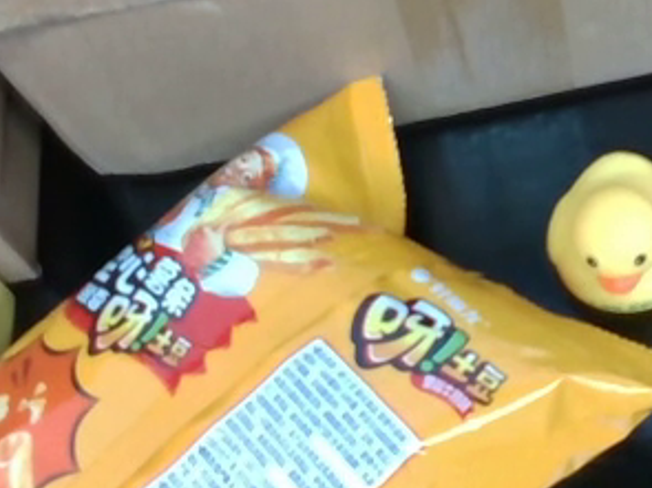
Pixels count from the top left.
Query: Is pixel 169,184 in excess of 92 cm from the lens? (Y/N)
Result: N
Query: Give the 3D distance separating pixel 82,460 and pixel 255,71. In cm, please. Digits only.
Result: 14.2
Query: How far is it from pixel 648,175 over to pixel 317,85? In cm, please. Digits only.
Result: 11.5
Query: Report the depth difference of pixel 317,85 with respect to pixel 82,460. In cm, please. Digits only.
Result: 7.9
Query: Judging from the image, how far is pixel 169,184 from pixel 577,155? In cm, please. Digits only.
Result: 15.0
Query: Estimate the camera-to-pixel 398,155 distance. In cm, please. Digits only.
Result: 47.4
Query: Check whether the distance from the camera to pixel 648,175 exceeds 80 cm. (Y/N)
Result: N
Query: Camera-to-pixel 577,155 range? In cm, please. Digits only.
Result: 45.7
